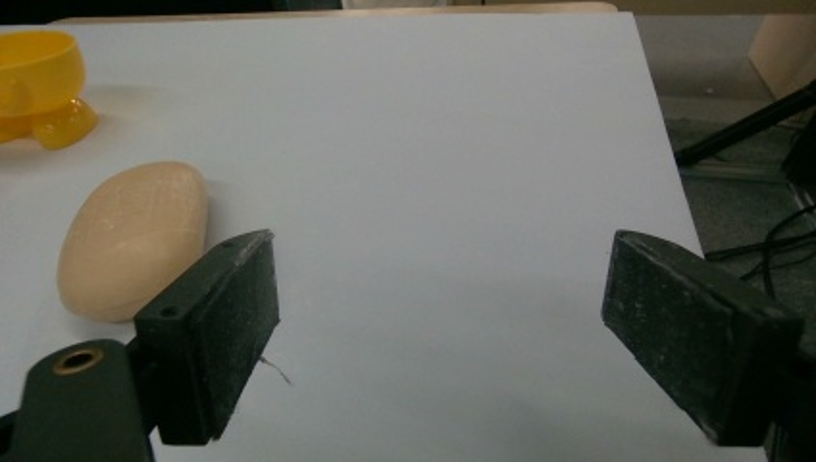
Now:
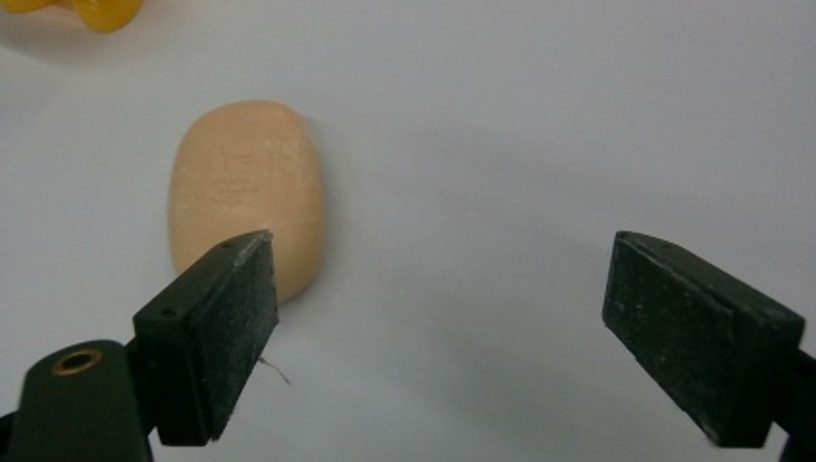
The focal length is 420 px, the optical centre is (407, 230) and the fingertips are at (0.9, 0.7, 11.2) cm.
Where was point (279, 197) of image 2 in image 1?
[160, 215]
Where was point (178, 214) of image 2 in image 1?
[71, 240]
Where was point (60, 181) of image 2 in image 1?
out of view
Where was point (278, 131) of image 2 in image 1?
[170, 175]
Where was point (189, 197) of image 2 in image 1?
[83, 226]
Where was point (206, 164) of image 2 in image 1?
[104, 202]
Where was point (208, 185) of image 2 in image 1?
[101, 215]
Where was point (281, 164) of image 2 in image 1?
[168, 194]
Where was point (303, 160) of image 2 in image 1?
[189, 191]
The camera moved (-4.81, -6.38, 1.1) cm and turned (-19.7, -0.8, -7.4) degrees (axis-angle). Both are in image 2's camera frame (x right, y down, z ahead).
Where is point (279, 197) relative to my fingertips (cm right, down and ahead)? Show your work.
In image 1: (160, 215)
Lens distortion: small
With the camera's turn undone = (160, 215) rotated by (19.7, 0.8, 7.4) degrees = (160, 28)
Disparity in y = 28 - 197 = -169 px
Pixels from centre = 28 - 230 = -202 px
Depth = (focal length * move down - pixels from centre * move ahead) / disparity = (420 * (-6.38) - (-202) * 1.1) / (-169) = (-2679.6 - (-222.2)) / (-169) = -2457.4 / (-169) = 14.5 cm
Right of the camera = (x - centre x) * depth / focal length = (279 - 407) * 14.5 / 420 = -4.4 cm
Down from the camera = (y - centre y) * depth / focal length = (197 - 230) * 14.5 / 420 = -1.1 cm
Offset = (right, down, depth) - fingertips = (-4.4, -1.1, 14.5) - (0.9, 0.7, 11.2) = (-5.3, -1.8, 3.3) cm
Between the fingers? no
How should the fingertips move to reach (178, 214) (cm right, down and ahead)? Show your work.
In image 1: (71, 240)
Lens distortion: small
With the camera's turn undone = (71, 240) rotated by (19.7, 0.8, 7.4) degrees = (68, 45)
Disparity in y = 45 - 214 = -169 px
Pixels from centre = 45 - 230 = -185 px
Depth = (focal length * move down - pixels from centre * move ahead) / disparity = (420 * (-6.38) - (-185) * 1.1) / (-169) = (-2679.6 - (-203.5)) / (-169) = -2476.1 / (-169) = 14.7 cm
Right of the camera = (x - centre x) * depth / focal length = (178 - 407) * 14.7 / 420 = -8.0 cm
Down from the camera = (y - centre y) * depth / focal length = (214 - 230) * 14.7 / 420 = -0.6 cm
Offset = (right, down, depth) - fingertips = (-8.0, -0.6, 14.7) - (0.9, 0.7, 11.2) = (-8.9, -1.3, 3.5) cm
Between the fingers? no
